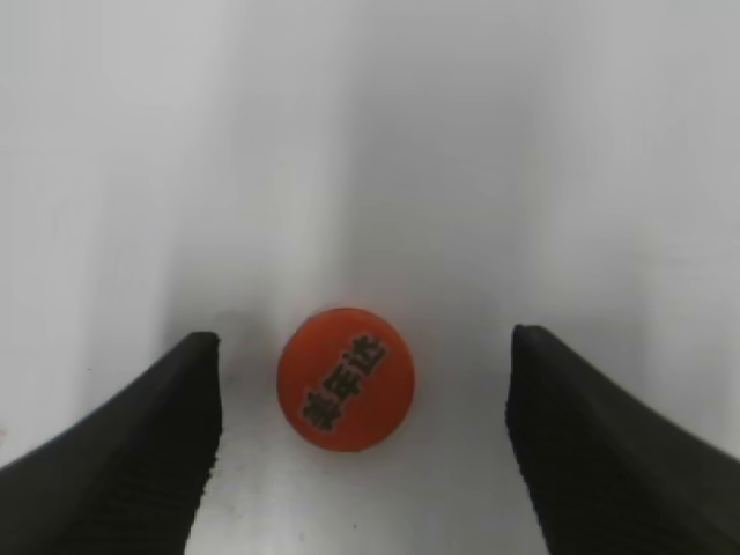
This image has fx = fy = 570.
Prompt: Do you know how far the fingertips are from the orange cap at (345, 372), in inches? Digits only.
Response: 0.2

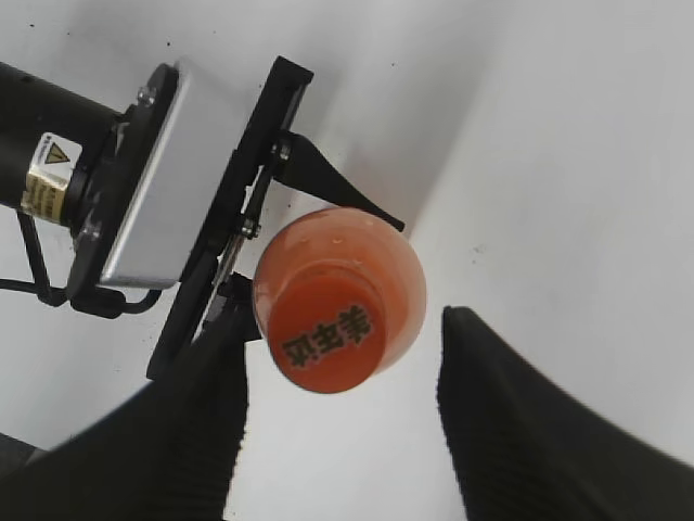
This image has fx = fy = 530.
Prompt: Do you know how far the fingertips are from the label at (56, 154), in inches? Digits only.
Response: 6.2

